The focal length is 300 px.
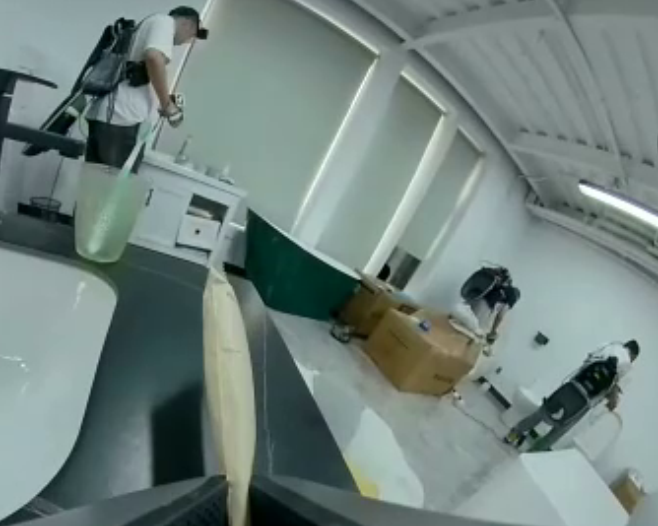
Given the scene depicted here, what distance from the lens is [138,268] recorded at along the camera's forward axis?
30.2 cm

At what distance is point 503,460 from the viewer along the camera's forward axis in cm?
240.4

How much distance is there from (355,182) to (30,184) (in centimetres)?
306.6

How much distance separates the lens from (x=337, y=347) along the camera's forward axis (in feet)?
8.338

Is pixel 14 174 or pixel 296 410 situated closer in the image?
pixel 296 410

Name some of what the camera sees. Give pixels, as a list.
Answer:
- slim toiletry packet [229, 404]

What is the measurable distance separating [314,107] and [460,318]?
235.3 centimetres

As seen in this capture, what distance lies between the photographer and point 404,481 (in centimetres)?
98.1

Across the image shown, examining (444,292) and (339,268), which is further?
(444,292)

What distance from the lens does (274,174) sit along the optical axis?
2915 millimetres

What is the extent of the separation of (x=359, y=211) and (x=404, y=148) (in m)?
0.875

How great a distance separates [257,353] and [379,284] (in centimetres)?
292.3

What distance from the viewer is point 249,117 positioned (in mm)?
2601

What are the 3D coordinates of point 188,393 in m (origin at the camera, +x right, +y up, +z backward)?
(-0.095, -0.089, -0.176)

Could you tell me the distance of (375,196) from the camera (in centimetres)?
347.5

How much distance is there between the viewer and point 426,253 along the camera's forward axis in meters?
4.139

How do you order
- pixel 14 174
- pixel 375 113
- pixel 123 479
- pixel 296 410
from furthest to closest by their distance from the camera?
pixel 375 113 → pixel 14 174 → pixel 296 410 → pixel 123 479

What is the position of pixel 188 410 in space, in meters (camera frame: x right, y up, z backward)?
(-0.089, -0.096, -0.163)
